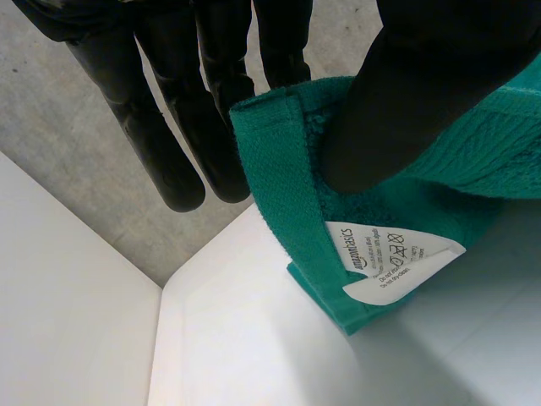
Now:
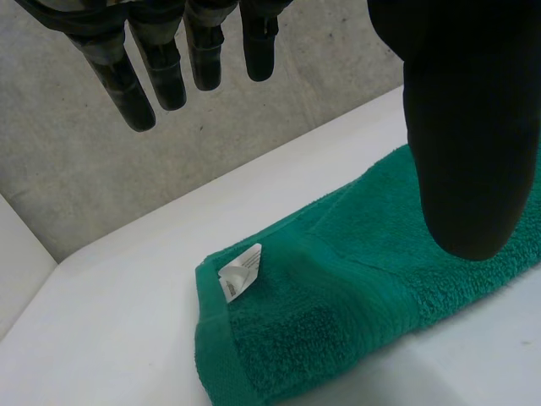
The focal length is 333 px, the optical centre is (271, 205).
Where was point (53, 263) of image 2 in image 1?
[158, 288]
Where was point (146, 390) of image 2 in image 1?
[304, 372]
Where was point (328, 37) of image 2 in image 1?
[346, 30]
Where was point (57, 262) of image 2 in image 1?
[161, 287]
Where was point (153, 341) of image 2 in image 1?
[290, 336]
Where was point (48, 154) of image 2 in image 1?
[133, 200]
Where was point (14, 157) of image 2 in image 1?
[108, 209]
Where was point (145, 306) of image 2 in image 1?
[267, 311]
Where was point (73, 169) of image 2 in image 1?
[155, 207]
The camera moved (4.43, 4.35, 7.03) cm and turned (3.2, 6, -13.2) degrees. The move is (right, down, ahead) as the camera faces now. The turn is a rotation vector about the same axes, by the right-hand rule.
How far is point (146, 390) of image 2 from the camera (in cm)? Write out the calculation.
In image 1: (304, 372)
Lens distortion: small
With the camera's turn undone = (304, 372) rotated by (-3.2, -6, 13.2) degrees = (227, 395)
Disparity in x = 227 - 146 = 81 px
Pixels from centre = 227 - 271 = -44 px
Depth = (focal length * move right - pixels from centre * move ahead) / disparity = (333 * 4.43 - (-44) * 7.03) / 81 = (1475.19 - (-309.32)) / 81 = 1784.51 / 81 = 22.0 cm
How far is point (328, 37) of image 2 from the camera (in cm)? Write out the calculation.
In image 1: (346, 30)
Lens distortion: small
With the camera's turn undone = (346, 30) rotated by (-3.2, -6, 13.2) degrees = (343, 73)
Disparity in y = 73 - 37 = 36 px
Pixels from centre = 73 - 205 = -132 px
Depth = (focal length * move down - pixels from centre * move ahead) / disparity = (333 * 4.35 - (-132) * 7.03) / 36 = (1448.55 - (-927.96)) / 36 = 2376.51 / 36 = 66.0 cm
